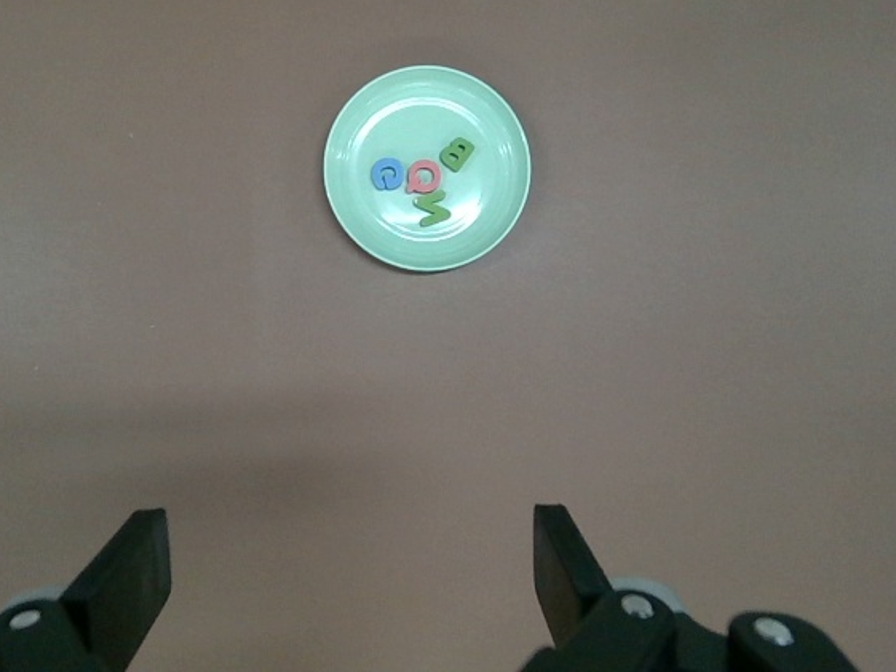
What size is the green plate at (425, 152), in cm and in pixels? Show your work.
Physical size ≈ 19.9 cm
Edge pixels: (427, 66), (427, 270)
Size in pixels = 270 - 66 = 204 px
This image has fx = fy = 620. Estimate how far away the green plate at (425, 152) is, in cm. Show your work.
Depth = focal length * physical size / size in pixels = 620 * 19.9 / 204 = 60.5 cm
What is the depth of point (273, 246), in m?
0.607
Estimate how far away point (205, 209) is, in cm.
60.7
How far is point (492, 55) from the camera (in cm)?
61.7
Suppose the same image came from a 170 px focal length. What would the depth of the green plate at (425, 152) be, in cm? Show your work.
Depth = focal length * physical size / size in pixels = 170 * 19.9 / 204 = 16.6 cm
